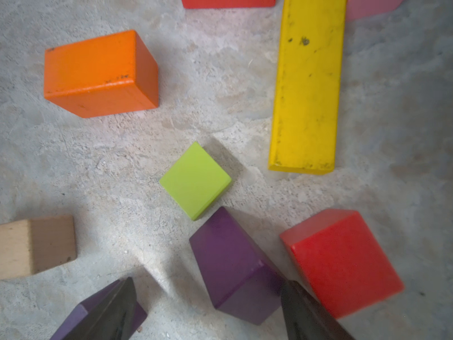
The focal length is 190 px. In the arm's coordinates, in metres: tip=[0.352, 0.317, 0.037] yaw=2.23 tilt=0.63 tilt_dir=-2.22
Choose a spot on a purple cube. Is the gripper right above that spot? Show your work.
Purple cube: at (243, 279)
Where the gripper would land: (210, 286)
Gap right in the picture ≈ 0.017 m
Gap up in the picture ≈ 0.009 m
Picture right, in the arm's axes = (cos(yaw), sin(yaw)) = (cos(2.23), sin(2.23)) = (-0.612, 0.790)
Picture up, in the arm's axes = (-sin(yaw), cos(yaw)) = (-0.790, -0.612)
Move = gap right * picture right + gap up * picture up = 0.017 * (-0.612, 0.790) + 0.009 * (-0.790, -0.612) = (-0.018, 0.008) m
New position = tip + move = (0.352, 0.317) + (-0.018, 0.008) = (0.334, 0.325) m
Length of the move = sqrt((-0.018)^2 + 0.008^2) = 0.01970 m
Lined up (within 0.02 m)? 0.01970 < 0.02, so yes
